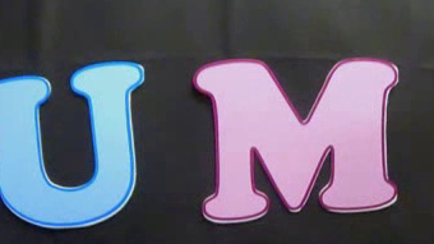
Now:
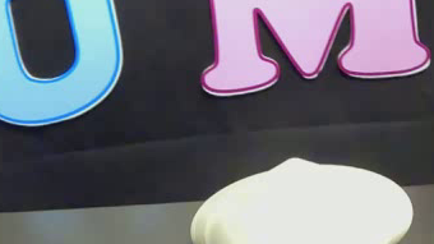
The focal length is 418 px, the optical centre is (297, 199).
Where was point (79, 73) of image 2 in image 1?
[96, 187]
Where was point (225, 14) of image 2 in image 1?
[227, 151]
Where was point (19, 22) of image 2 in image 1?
[46, 128]
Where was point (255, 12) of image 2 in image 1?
[253, 150]
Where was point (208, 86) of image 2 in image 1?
[208, 213]
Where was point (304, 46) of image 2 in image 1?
[291, 183]
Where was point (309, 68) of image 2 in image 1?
[294, 203]
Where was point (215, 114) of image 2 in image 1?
[210, 236]
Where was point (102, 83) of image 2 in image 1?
[116, 200]
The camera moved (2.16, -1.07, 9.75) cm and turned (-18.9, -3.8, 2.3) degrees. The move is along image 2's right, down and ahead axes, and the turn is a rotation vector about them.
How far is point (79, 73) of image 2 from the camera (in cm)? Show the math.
In image 1: (96, 187)
Lens distortion: too large to triangulate
Estimated depth ≈ 56.1 cm
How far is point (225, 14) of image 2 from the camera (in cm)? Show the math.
In image 1: (227, 151)
Lens distortion: too large to triangulate
Estimated depth ≈ 55.4 cm
